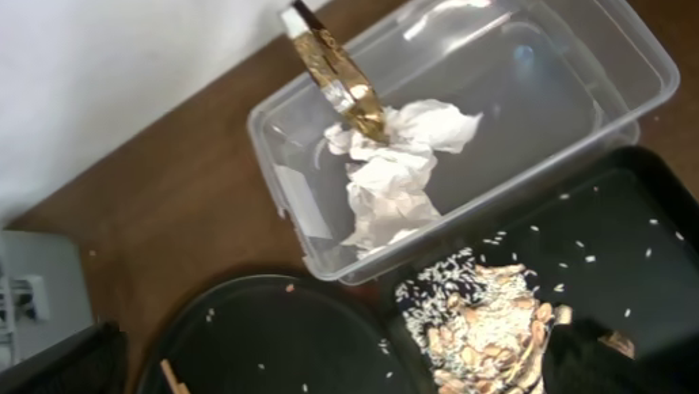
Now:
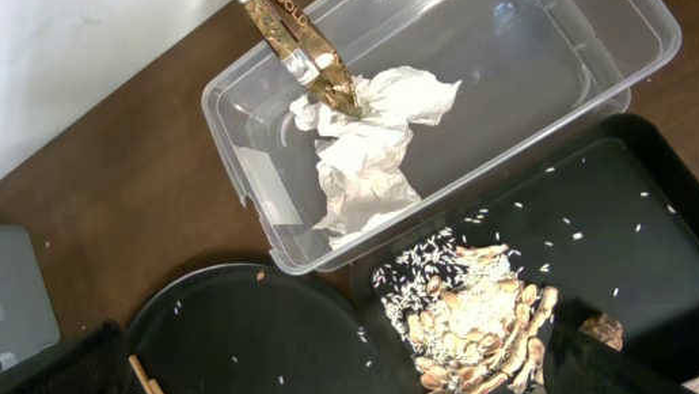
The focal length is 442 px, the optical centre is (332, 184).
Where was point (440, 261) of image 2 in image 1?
[460, 279]
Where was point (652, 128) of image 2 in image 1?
[660, 161]
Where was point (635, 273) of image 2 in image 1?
[646, 296]
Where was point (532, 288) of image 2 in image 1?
[547, 307]
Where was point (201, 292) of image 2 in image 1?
[233, 302]
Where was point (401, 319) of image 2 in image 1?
[421, 333]
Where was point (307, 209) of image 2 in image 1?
[336, 227]
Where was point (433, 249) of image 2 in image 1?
[453, 267]
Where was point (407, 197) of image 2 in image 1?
[431, 217]
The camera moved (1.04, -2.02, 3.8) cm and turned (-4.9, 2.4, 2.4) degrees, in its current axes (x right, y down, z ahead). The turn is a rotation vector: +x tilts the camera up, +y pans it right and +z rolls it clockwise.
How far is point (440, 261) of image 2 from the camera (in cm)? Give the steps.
Same point in image 1: (460, 279)
Lens distortion: small
Without the rotation = (460, 279) rotated by (4.9, -2.4, -2.4) degrees = (442, 234)
Disparity in y = 234 - 261 = -27 px
Pixels from centre = 234 - 184 = 50 px
Depth = (focal length · move down - pixels from centre · move ahead) / disparity = (442 · (-2.02) - 50 · 3.8) / (-27) = (-892.84 - 190) / (-27) = -1082.84 / (-27) = 40.1 cm
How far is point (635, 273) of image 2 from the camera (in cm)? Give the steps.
Same point in image 1: (646, 296)
Lens distortion: small
Without the rotation = (646, 296) rotated by (4.9, -2.4, -2.4) degrees = (618, 242)
Disparity in y = 242 - 273 = -31 px
Pixels from centre = 242 - 184 = 58 px
Depth = (focal length · move down - pixels from centre · move ahead) / disparity = (442 · (-2.02) - 58 · 3.8) / (-31) = (-892.84 - 220.4) / (-31) = -1113.24 / (-31) = 35.9 cm
